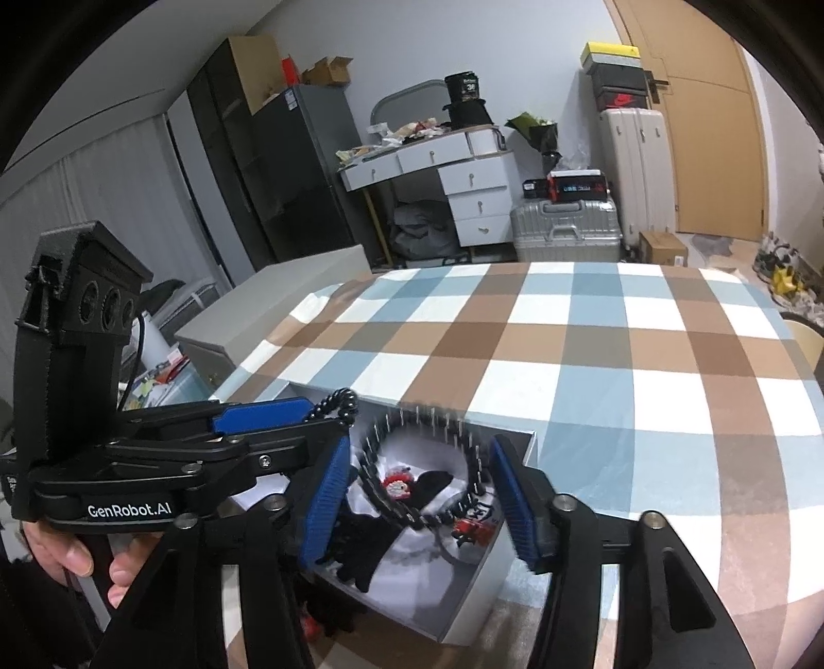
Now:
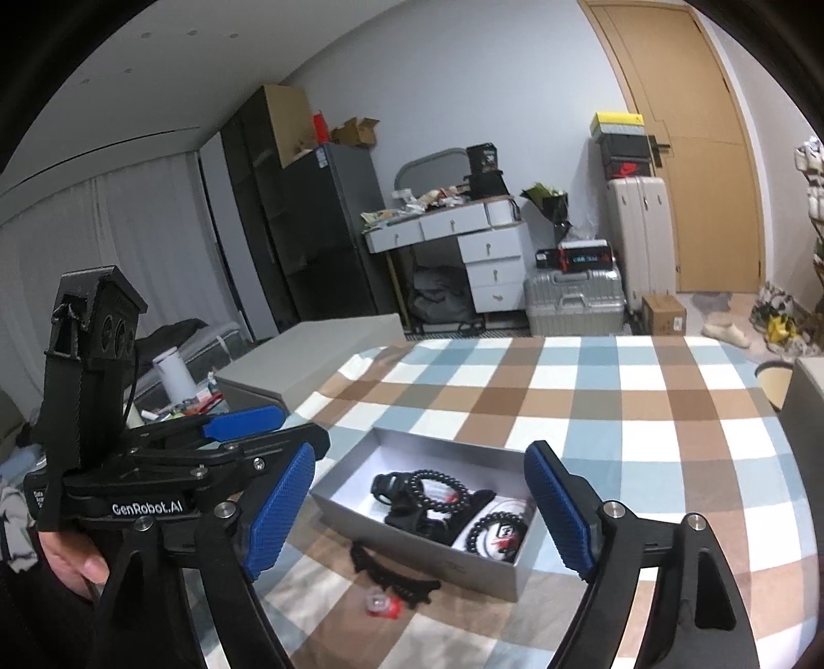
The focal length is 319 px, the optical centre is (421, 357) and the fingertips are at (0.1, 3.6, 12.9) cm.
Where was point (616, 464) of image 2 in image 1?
[628, 435]
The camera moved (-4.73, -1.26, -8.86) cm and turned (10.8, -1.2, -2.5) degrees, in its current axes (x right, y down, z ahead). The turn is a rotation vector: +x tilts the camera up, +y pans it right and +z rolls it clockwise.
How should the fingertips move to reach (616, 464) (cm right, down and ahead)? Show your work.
Same point in image 1: (628, 435)
Lens distortion: too large to triangulate
Estimated depth ≈ 24.8 cm
Right of the camera ≈ 18.5 cm
Down from the camera ≈ 10.2 cm
Offset = (right, down, depth) − fingertips = (18.5, 10.2, 24.8) − (0.1, 3.6, 12.9) = (18.4, 6.6, 11.9) cm
Is that point where the fingertips would close? no
